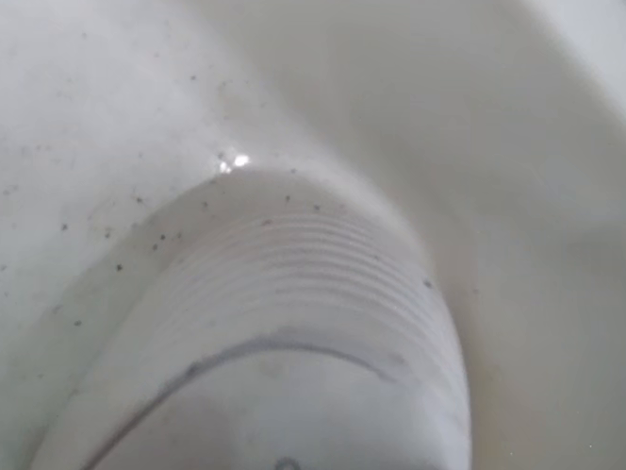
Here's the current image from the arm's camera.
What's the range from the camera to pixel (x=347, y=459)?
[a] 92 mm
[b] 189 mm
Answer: a
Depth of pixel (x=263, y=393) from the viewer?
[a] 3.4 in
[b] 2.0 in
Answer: a
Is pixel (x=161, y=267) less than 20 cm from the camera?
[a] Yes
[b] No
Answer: a
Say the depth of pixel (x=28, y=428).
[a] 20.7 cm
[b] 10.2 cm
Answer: b
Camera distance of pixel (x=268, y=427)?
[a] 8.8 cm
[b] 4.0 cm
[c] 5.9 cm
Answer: a
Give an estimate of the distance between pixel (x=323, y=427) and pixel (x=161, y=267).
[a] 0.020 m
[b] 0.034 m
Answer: b
